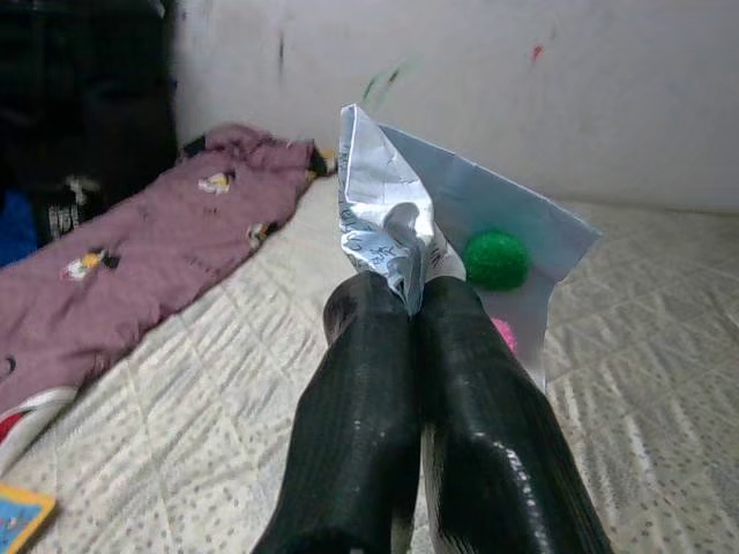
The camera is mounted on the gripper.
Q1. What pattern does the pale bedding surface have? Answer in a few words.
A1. Small dots with quilted diamond stitching

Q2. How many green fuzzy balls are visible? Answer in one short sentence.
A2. There is one green fuzzy ball.

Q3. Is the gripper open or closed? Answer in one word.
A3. Closed

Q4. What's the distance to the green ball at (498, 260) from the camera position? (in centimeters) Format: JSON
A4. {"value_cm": 13.4}

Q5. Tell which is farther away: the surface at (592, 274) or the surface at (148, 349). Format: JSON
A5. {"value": "surface at (592, 274)"}

